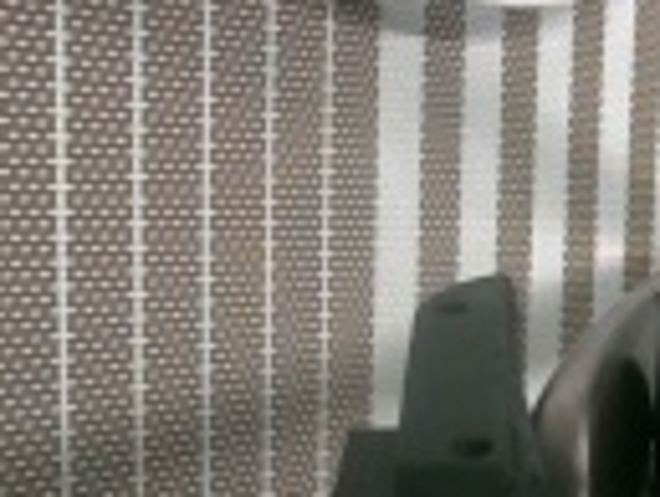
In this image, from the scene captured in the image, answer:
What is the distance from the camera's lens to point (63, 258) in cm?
17.9

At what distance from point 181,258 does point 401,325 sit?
53 millimetres

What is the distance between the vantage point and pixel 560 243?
9.97 inches

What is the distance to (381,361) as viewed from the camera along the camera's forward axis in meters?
0.222

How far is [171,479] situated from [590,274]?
117mm

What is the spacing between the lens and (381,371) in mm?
222

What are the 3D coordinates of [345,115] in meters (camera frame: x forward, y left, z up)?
(0.211, -0.004, 0.025)

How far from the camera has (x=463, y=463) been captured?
0.248 feet

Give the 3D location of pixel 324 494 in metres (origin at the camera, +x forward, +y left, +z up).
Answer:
(0.215, 0.000, -0.048)

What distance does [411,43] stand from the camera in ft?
0.722

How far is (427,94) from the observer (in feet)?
0.735

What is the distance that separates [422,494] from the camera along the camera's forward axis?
76mm

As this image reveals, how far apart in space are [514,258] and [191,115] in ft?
0.282

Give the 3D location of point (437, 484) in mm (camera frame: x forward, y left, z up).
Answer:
(75, -8, -16)

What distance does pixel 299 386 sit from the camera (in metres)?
0.210
